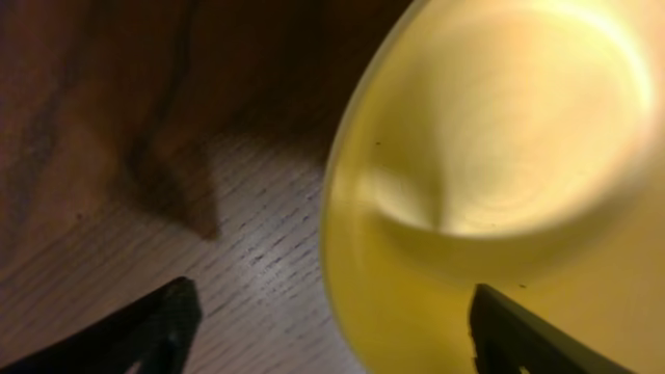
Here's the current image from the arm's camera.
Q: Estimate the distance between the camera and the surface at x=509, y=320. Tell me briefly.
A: Depth: 2.9 inches.
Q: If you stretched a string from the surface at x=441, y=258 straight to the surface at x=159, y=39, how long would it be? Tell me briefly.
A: Approximately 4.2 inches.
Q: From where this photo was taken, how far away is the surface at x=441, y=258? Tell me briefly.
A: Approximately 4.4 inches.
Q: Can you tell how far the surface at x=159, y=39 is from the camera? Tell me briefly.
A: Somewhere near 3.6 inches.
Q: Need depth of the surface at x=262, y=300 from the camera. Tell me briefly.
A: Looks like 4.8 inches.
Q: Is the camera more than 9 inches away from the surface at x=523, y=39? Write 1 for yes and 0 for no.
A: 0
